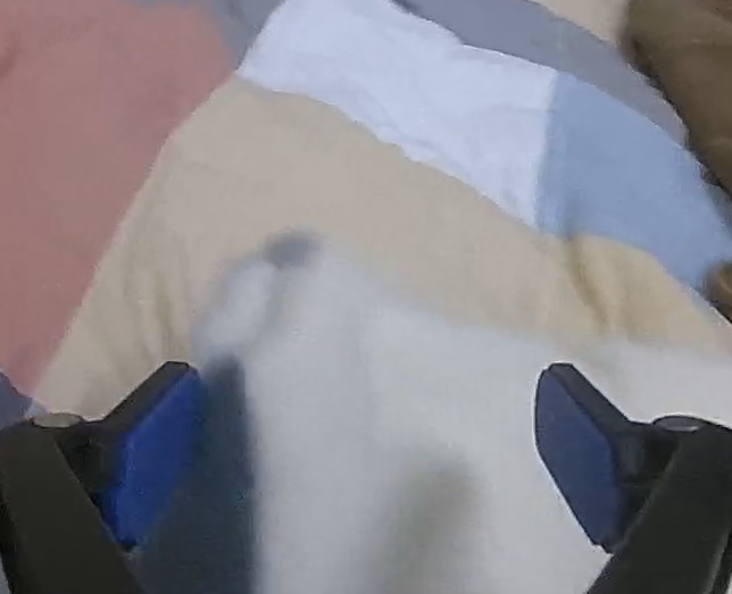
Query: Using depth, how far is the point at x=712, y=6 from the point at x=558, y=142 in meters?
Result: The distance is about 0.359 m.
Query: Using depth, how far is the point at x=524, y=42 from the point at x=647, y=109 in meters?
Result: The distance is about 0.105 m.
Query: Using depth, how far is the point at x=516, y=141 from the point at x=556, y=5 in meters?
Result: The distance is about 0.252 m.
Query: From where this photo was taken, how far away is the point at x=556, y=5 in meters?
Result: Close to 0.686 m.
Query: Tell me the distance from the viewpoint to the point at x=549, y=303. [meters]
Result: About 0.405 m.
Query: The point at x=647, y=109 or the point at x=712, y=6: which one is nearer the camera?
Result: The point at x=647, y=109 is the nearer one.
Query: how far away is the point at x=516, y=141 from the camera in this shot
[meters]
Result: Its depth is about 0.501 m.
